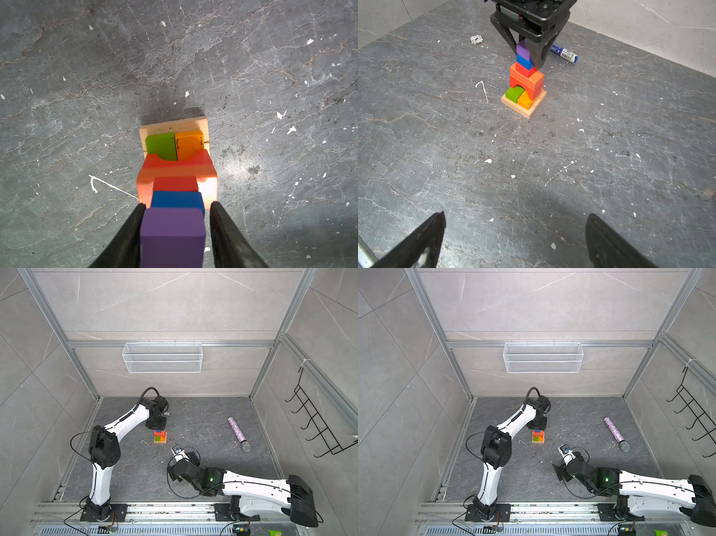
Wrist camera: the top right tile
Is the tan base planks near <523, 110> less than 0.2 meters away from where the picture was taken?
No
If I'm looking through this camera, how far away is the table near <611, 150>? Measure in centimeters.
About 32.0 centimeters
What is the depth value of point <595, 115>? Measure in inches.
About 14.0 inches
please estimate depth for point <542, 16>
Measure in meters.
About 0.162 meters
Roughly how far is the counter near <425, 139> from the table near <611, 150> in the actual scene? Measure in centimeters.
About 36.3 centimeters
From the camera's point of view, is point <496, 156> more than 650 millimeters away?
No
